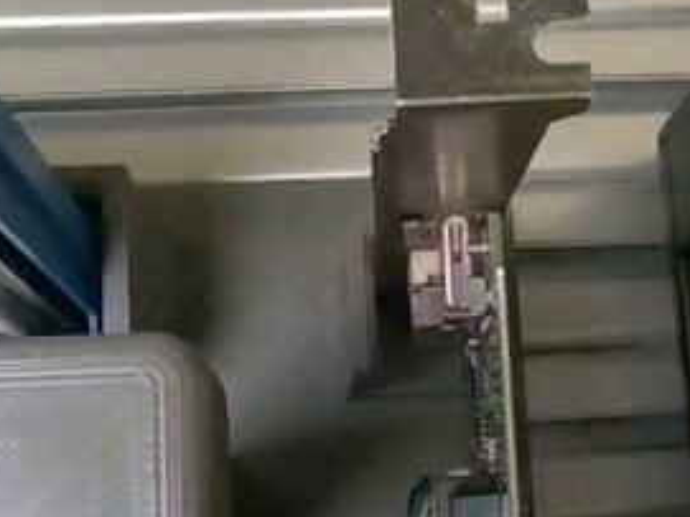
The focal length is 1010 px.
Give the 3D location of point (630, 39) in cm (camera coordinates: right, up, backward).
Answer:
(6.9, 5.2, -24.9)

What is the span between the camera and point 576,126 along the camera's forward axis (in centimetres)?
24.2

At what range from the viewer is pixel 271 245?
0.229 m

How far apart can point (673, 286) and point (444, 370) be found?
0.061m

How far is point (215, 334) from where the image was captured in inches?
8.78

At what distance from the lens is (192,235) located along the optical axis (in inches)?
9.06

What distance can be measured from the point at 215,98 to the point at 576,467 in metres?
0.119

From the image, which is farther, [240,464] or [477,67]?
[240,464]

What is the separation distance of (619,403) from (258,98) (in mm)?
110

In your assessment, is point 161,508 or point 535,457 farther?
point 535,457

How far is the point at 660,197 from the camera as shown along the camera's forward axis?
0.236m

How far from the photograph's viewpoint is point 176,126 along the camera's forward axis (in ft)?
0.790

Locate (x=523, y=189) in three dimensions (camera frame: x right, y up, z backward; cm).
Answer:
(4.2, 1.6, -23.8)

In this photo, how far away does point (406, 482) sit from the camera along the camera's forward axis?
21.4cm

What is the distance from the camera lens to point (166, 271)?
22.7cm

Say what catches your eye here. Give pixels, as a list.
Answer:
- gpu [495,426]

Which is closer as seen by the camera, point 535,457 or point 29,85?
point 535,457
